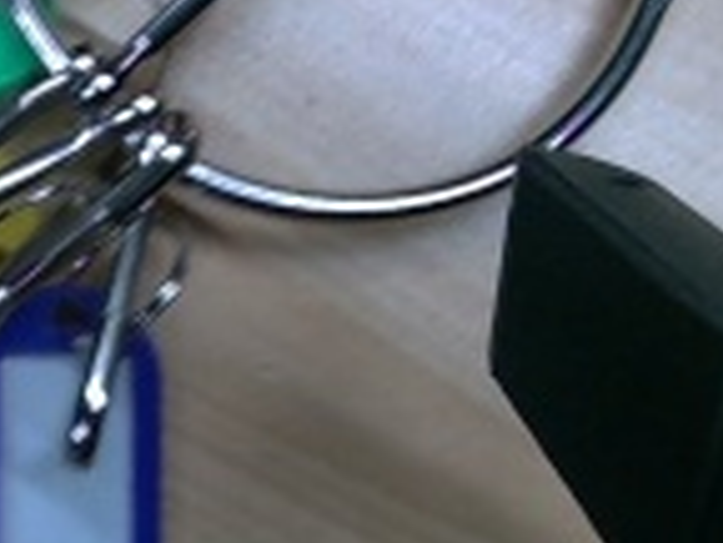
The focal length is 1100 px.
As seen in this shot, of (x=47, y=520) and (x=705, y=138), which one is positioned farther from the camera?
(x=705, y=138)

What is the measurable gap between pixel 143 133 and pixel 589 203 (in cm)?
4.8

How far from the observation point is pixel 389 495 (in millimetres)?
131

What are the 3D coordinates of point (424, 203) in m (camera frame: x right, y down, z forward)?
(0.007, -0.008, 0.130)

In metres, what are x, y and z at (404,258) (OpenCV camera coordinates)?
(0.004, -0.002, 0.133)

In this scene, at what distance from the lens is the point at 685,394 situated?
0.08 m

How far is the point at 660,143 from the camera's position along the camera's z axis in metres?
0.14

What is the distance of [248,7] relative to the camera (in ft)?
0.43

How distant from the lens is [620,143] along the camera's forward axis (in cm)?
14.1

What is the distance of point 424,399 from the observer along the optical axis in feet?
0.44

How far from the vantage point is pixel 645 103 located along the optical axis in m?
0.14

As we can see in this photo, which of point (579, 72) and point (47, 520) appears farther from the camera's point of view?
point (579, 72)

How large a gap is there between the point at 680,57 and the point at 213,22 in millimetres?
58

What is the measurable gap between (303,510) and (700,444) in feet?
0.19

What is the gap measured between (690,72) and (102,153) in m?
0.07

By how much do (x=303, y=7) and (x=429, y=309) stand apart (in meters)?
0.04

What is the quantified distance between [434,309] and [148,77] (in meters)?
0.04

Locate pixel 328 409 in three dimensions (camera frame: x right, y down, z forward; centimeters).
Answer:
(-0.4, 1.6, 13.0)

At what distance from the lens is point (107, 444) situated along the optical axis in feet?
0.39

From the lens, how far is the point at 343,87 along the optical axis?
0.434ft
